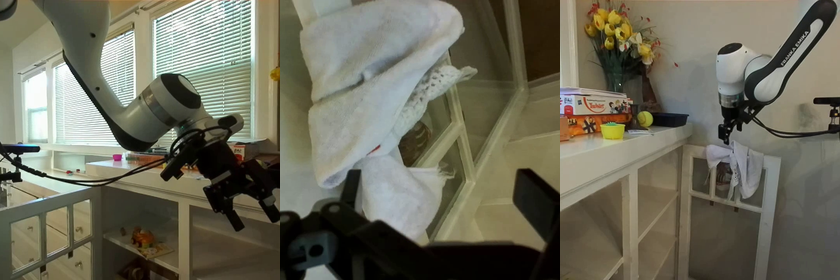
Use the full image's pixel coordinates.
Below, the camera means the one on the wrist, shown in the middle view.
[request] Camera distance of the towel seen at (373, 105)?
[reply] approx. 271 mm
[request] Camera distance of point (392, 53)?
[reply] approx. 284 mm
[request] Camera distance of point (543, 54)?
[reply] approx. 1086 mm
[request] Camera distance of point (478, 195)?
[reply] approx. 596 mm
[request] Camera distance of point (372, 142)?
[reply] approx. 280 mm
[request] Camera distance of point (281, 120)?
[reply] approx. 352 mm
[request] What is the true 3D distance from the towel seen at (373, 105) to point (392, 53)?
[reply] approx. 57 mm
